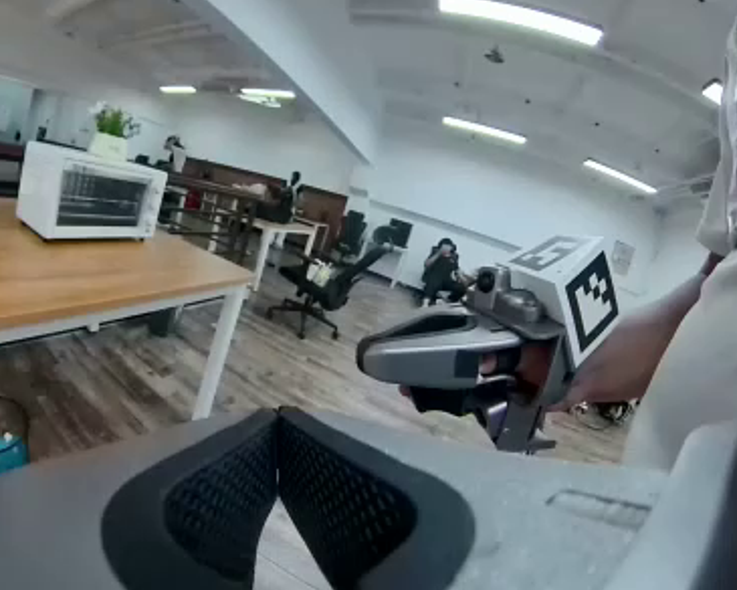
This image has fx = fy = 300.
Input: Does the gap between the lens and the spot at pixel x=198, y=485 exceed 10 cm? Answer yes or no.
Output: no
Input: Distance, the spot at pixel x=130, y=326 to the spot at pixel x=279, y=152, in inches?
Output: 196.0
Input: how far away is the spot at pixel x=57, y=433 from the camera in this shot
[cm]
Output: 73.6
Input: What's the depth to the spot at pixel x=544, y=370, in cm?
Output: 21.4
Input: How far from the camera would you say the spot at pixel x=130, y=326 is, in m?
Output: 1.545
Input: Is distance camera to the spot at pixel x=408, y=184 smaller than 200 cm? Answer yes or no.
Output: no
